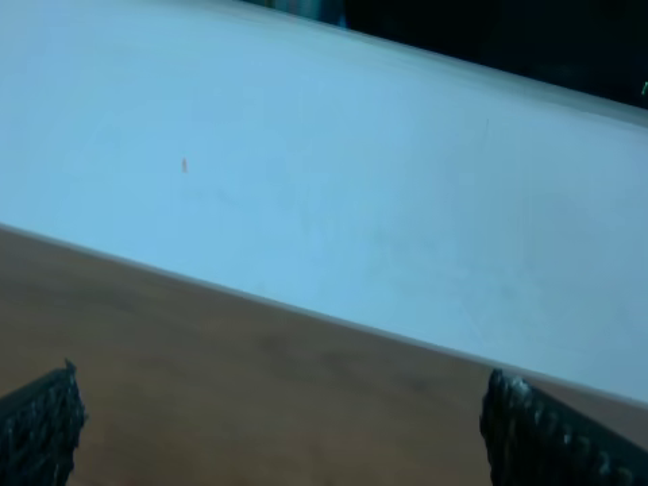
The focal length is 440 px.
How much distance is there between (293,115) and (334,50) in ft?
0.299

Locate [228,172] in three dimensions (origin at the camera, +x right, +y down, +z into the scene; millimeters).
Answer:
(-130, -96, 588)

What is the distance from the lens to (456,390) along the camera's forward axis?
58.7 centimetres

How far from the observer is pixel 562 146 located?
562 mm

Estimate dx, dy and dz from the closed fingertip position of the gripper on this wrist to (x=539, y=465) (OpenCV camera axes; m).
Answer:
(0.049, 0.008, -0.010)

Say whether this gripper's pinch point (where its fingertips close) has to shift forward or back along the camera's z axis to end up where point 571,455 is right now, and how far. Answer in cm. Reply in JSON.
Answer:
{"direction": "back", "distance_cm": 2.0}

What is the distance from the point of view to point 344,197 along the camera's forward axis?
1.948 ft

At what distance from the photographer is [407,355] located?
2.075ft

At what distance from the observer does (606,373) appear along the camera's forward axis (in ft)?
2.201

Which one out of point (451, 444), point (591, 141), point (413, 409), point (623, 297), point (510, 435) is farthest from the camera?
point (623, 297)

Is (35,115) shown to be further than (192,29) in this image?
Yes

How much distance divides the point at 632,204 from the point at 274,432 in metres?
0.521

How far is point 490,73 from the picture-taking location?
53.7cm

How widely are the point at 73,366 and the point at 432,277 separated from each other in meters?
0.458

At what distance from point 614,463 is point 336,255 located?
1.829 ft

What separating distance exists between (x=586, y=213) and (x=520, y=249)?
90mm

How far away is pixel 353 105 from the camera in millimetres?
554

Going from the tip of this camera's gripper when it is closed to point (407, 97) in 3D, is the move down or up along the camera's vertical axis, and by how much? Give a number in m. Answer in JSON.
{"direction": "up", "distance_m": 0.212}

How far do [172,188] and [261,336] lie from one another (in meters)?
0.240

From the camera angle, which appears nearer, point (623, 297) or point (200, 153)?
point (200, 153)

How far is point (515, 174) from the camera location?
57.6 centimetres

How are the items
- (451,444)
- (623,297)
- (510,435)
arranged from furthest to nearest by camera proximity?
(623,297)
(451,444)
(510,435)

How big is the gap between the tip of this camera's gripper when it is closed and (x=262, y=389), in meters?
0.408

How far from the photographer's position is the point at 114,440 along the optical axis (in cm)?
36.2

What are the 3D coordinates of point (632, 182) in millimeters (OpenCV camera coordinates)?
(383, -75, 574)

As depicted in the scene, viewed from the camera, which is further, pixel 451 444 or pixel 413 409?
pixel 413 409

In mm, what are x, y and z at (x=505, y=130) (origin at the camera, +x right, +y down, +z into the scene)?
(222, -139, 558)
